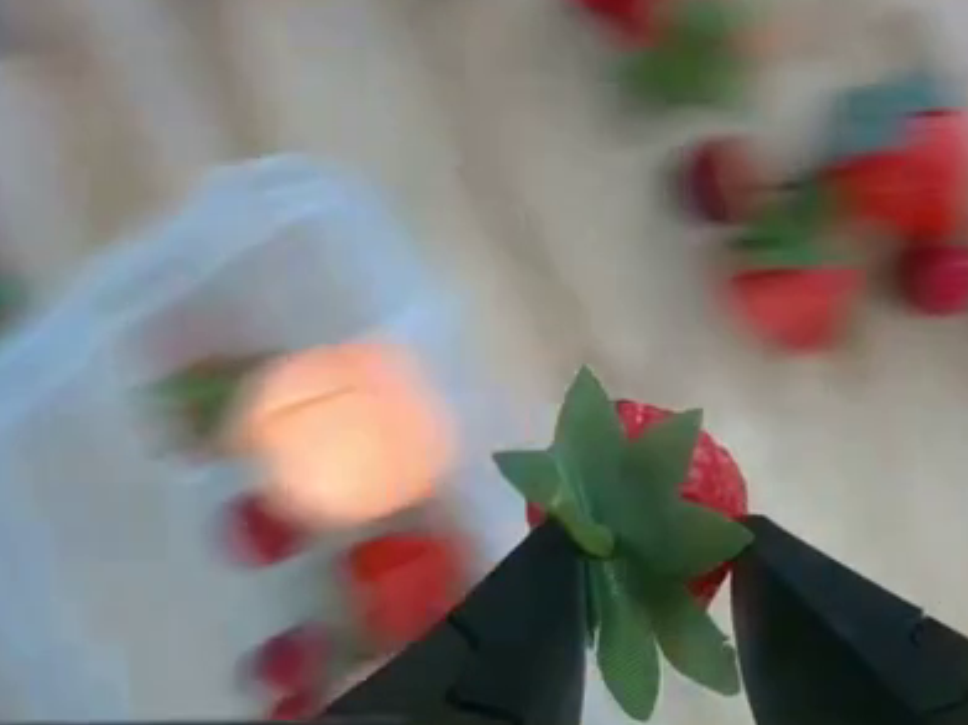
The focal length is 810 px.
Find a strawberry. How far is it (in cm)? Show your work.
Pixel: (402, 570)
Edges: (360, 604), (465, 559)
Apparent size = sqrt((465 - 360)^2 + (604 - 559)^2) = 114 px
Real size: about 3.6 cm
Distance from the camera = focal length * real size / apparent size = 810 * 3.6 / 114 = 25.6 cm
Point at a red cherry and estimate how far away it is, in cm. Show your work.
Pixel: (266, 538)
Edges: (230, 511), (288, 558)
Apparent size = sqrt((288 - 230)^2 + (558 - 511)^2) = 75 px
Real size: about 2.5 cm
Distance from the camera = focal length * real size / apparent size = 810 * 2.5 / 75 = 27.0 cm
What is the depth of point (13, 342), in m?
0.289
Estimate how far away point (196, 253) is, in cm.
26.3
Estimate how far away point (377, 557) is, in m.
0.249
